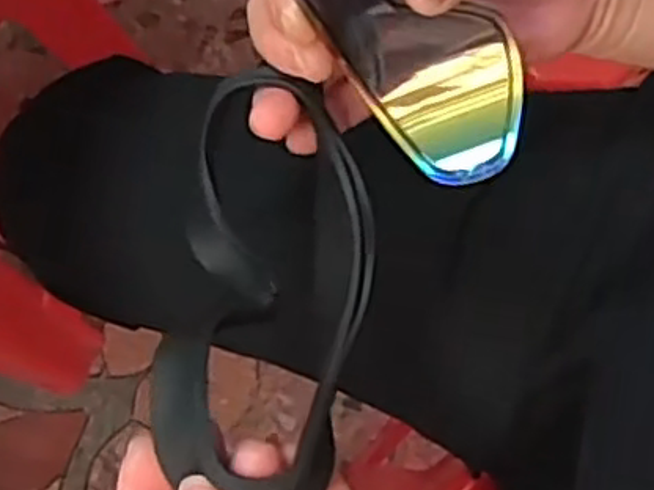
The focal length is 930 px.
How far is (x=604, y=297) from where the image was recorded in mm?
369

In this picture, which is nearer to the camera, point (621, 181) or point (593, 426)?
point (593, 426)

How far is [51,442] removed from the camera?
982mm

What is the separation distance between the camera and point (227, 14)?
1.097 m

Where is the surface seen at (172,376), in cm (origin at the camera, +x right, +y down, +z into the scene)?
(-4.7, 4.0, 28.4)

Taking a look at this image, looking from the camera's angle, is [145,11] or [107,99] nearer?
[107,99]

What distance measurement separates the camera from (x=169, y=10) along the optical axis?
1082 millimetres

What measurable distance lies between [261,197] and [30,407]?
0.705 metres

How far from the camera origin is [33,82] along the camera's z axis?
105.9 cm

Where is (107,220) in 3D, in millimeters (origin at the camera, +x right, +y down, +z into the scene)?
(-106, -12, 449)

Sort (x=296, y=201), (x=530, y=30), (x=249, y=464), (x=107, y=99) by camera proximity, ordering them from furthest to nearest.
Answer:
(x=107, y=99) > (x=296, y=201) > (x=530, y=30) > (x=249, y=464)

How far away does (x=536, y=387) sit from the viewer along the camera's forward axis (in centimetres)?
38.3

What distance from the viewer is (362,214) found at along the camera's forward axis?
0.958ft

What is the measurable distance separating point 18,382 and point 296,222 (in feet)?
2.313

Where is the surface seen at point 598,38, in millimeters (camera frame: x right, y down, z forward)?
(98, -75, 339)

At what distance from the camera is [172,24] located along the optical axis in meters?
1.082

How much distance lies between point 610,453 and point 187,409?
15.7 centimetres

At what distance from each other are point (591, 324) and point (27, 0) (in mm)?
498

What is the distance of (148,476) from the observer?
283mm

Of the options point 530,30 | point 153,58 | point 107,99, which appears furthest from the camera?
point 153,58

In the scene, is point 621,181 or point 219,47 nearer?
point 621,181

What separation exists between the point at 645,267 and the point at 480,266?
0.073 meters

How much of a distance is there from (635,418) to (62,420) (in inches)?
30.48
